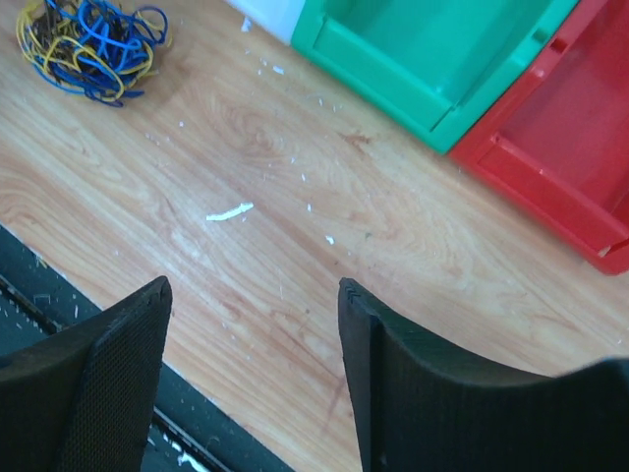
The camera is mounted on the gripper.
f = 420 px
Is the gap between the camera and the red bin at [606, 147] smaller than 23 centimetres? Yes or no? no
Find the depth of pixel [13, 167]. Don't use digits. twenty-nine centimetres
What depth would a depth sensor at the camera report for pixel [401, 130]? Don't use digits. thirty centimetres
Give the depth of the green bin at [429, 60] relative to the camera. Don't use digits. thirty centimetres
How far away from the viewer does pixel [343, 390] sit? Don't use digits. twenty-nine centimetres
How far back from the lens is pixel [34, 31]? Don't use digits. twenty-six centimetres
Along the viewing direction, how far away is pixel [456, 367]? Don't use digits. seven centimetres
